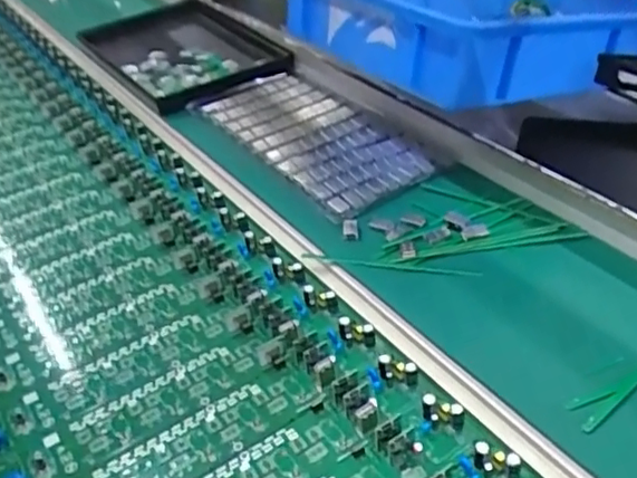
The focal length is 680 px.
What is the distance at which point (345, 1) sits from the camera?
654mm

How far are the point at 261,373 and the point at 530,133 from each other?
0.38 metres

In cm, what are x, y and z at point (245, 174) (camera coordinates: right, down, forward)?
(-7.6, -6.7, 71.8)

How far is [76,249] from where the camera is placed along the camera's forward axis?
0.65 m

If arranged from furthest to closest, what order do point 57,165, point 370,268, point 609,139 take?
point 57,165 > point 609,139 > point 370,268

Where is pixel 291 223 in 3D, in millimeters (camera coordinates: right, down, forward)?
(-25, -14, 640)

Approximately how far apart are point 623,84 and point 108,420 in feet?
1.68

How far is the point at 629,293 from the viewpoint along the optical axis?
1.691 ft

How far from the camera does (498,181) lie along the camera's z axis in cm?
65.1

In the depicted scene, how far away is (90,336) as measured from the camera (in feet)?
1.83

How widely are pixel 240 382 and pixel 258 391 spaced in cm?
1.8

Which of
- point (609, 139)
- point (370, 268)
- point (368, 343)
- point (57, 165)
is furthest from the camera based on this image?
point (57, 165)

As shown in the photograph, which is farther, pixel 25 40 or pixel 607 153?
pixel 25 40

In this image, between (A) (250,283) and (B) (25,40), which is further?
(B) (25,40)

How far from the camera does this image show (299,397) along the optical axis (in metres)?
0.48

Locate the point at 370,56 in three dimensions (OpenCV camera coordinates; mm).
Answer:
(52, -182, 677)

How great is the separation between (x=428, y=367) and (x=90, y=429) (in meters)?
0.24

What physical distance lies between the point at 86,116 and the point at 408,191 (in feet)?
1.42

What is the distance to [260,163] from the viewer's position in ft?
2.39

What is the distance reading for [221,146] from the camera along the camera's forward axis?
779 mm

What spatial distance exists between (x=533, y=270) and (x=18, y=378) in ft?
1.35

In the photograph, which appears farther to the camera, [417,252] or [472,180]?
[472,180]

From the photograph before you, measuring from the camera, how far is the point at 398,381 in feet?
1.57
